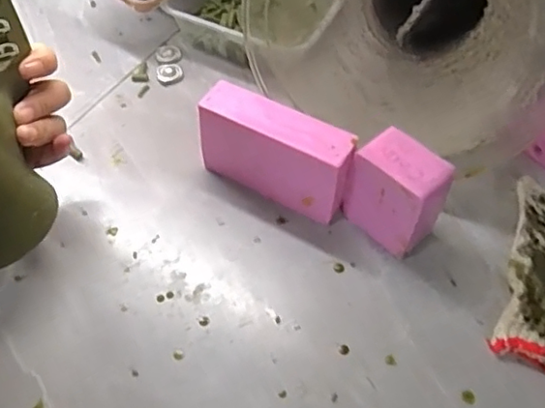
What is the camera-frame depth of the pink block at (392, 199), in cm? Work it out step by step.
Opposite edges: (424, 146), (365, 232)
Physical size across the view ≈ 7.0 cm
Size in pixels = √((424 − 365)² + (232 − 146)²) = 104 px
Focal length ≈ 590 px
Distance from the camera = focal length × physical size / size in pixels = 590 × 7.0 / 104 = 39.7 cm
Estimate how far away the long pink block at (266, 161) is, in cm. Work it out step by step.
Opposite edges: (198, 117), (346, 181)
Physical size across the view ≈ 11.5 cm
Size in pixels = √((346 − 198)² + (181 − 117)²) = 161 px
Distance from the camera = focal length × physical size / size in pixels = 590 × 11.5 / 161 = 42.1 cm
